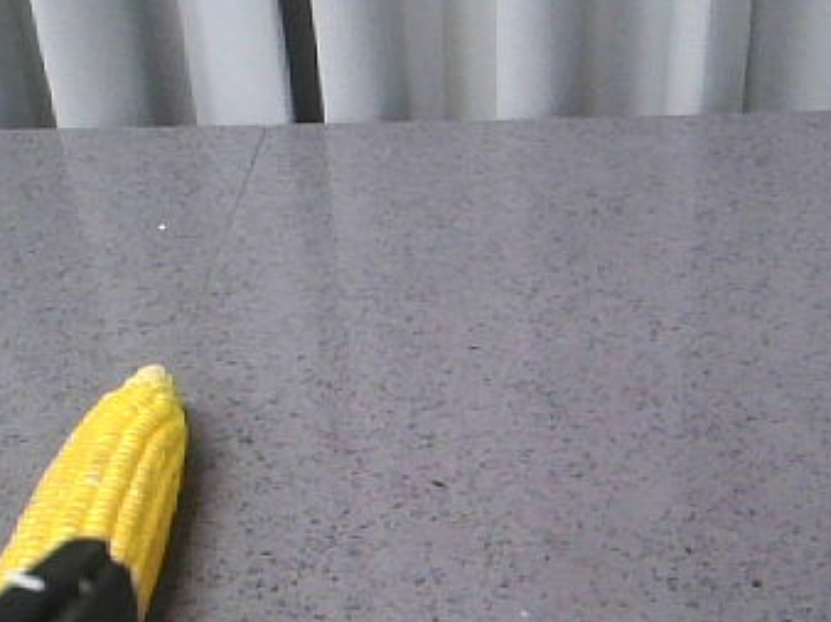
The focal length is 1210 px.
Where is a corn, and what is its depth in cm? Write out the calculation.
Location: (111, 485)
Opposite edges: (45, 473), (169, 535)
Span in pixels = sqrt((169 - 45)^2 + (535 - 473)^2) = 139 px
Physical span: about 4.7 cm
Depth = focal length * physical span / span in pixels = 1210 * 4.7 / 139 = 40.9 cm
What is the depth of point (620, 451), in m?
0.490
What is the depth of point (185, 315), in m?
0.585
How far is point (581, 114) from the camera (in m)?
0.804
